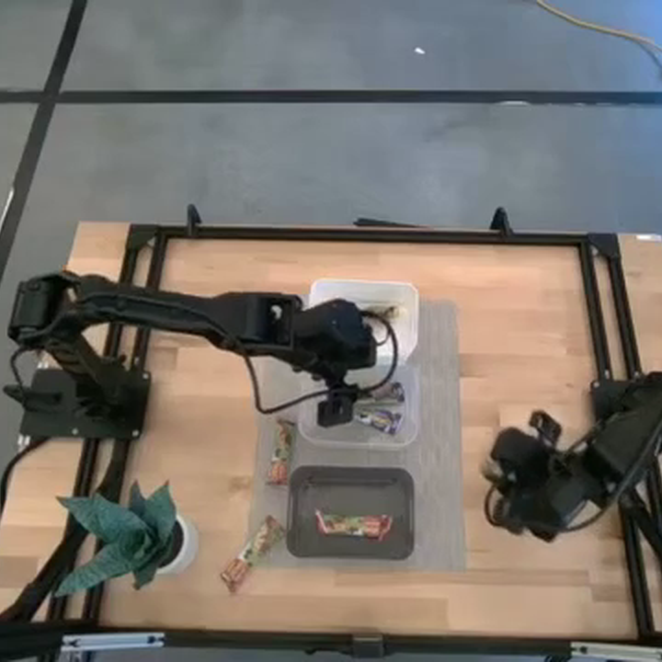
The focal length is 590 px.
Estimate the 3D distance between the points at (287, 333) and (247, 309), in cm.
5.8
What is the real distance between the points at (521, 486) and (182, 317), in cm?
52.5
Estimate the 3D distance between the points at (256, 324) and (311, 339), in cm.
7.1
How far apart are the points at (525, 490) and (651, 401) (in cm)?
23.2
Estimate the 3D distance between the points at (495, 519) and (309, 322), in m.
0.379
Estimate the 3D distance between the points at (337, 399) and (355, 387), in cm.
4.2
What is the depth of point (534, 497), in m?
0.719
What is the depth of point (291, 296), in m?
0.757
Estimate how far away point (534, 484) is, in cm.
82.1
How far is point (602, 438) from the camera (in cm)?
70.4
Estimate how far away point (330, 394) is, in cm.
82.6
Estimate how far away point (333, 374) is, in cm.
83.4
